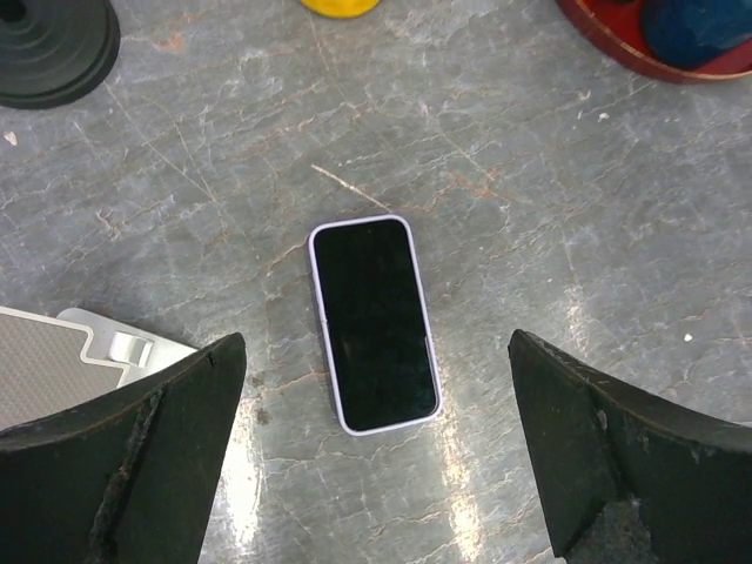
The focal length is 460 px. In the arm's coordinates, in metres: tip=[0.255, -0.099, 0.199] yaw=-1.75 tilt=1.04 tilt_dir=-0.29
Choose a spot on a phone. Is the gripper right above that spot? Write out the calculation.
Phone: pixel (373, 322)
Spot straight below the gripper: (334, 347)
Gap right in the image: about 0.027 m
Gap up in the image: about 0.018 m
Image right, in the arm's axes = (cos(yaw), sin(yaw)) = (cos(-1.75), sin(-1.75)) = (-0.178, -0.984)
Image up, in the arm's axes = (-sin(yaw), cos(yaw)) = (0.984, -0.178)
Move = gap right * image right + gap up * image up = 0.027 * (-0.178, -0.984) + 0.018 * (0.984, -0.178) = (0.013, -0.030) m
Goal = tip + move = (0.255, -0.099) + (0.013, -0.030) = (0.268, -0.129) m
Length of the move = sqrt(0.013^2 + (-0.030)^2) = 0.033 m
Lined up (within 0.02 m)? 0.033 >= 0.02, so no
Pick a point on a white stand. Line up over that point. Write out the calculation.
White stand: pixel (100, 353)
Spot straight below the gripper: (334, 347)
Gap right in the image: about -0.130 m
Gap up in the image: about -0.003 m
Image right, in the arm's axes = (cos(yaw), sin(yaw)) = (cos(-1.75), sin(-1.75)) = (-0.178, -0.984)
Image up, in the arm's axes = (-sin(yaw), cos(yaw)) = (0.984, -0.178)
Move = gap right * image right + gap up * image up = -0.130 * (-0.178, -0.984) + (-0.003) * (0.984, -0.178) = (0.020, 0.128) m
Goal = tip + move = (0.255, -0.099) + (0.020, 0.128) = (0.275, 0.029) m
Length of the move = sqrt(0.020^2 + 0.128^2) = 0.130 m
Lined up before the move (within 0.02 m)? 0.130 >= 0.02, so no
